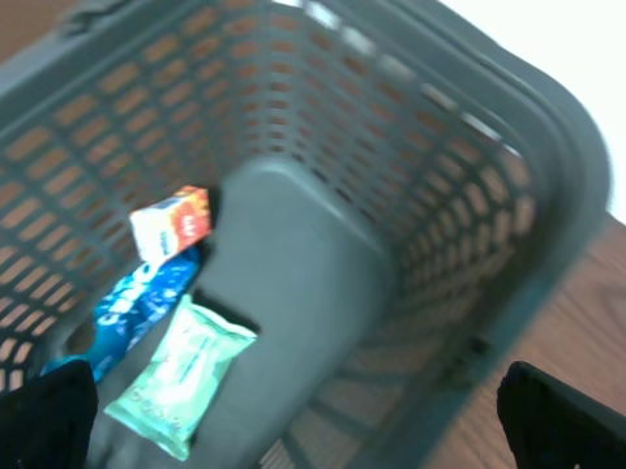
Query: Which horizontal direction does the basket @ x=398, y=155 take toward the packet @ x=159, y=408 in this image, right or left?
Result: left
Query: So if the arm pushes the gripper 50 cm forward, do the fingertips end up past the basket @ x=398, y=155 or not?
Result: Yes
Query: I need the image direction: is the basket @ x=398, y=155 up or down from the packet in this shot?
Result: up
